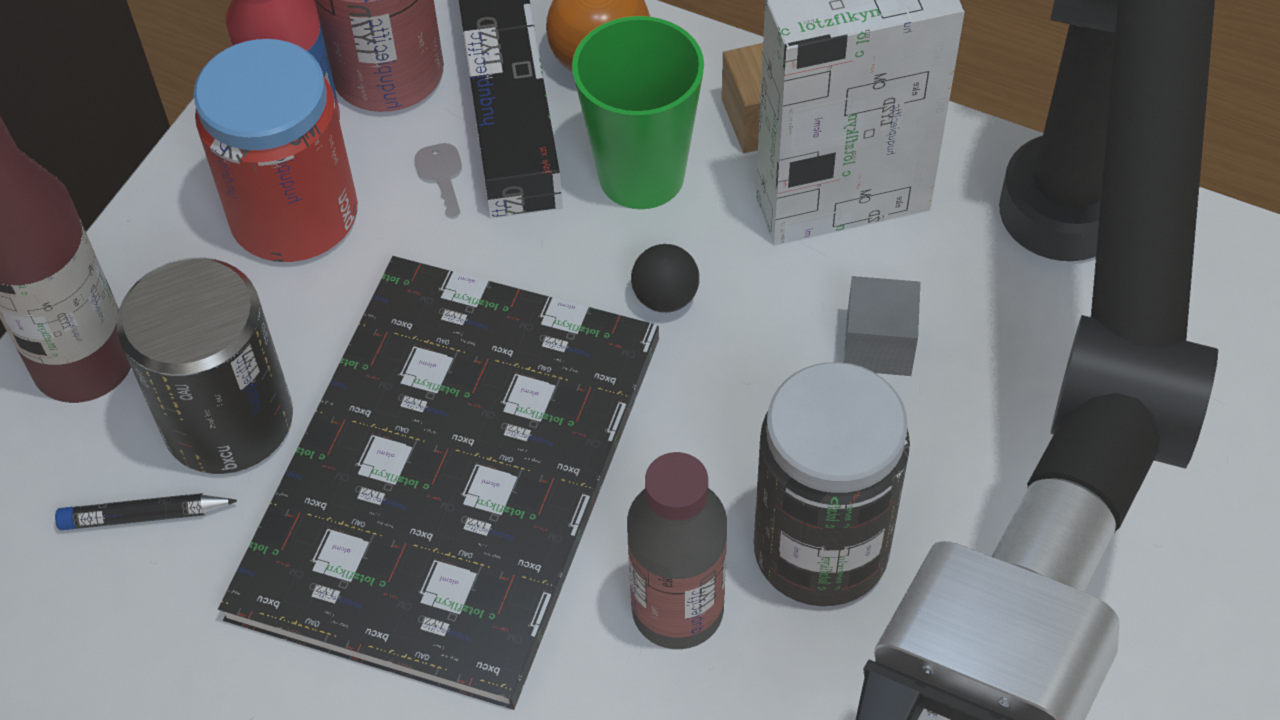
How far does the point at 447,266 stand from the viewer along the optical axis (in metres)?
1.14

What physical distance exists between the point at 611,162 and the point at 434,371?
163mm

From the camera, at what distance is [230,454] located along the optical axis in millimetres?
1045

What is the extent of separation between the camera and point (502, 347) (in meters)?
1.09

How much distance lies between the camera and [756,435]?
107.3 centimetres

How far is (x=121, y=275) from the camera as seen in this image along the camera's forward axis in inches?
44.99

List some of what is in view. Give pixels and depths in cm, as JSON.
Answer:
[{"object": "book", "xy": [445, 481], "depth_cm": 104.4}, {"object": "bottle", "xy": [677, 554], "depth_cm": 91.9}]

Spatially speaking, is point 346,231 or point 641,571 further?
point 346,231

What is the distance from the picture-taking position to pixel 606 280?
113.3cm

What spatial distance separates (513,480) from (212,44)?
4.852 ft

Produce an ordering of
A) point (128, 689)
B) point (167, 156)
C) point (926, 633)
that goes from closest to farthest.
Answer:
point (926, 633) < point (128, 689) < point (167, 156)

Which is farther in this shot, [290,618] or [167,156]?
[167,156]

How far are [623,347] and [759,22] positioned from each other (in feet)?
4.46

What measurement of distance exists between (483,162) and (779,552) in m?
0.31

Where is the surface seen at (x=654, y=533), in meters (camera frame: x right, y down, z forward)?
(0.007, 0.083, 0.916)

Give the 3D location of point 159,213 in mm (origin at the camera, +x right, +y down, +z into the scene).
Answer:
(-292, -89, 1168)

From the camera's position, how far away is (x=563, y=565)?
101.5 cm

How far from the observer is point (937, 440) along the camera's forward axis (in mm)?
1069
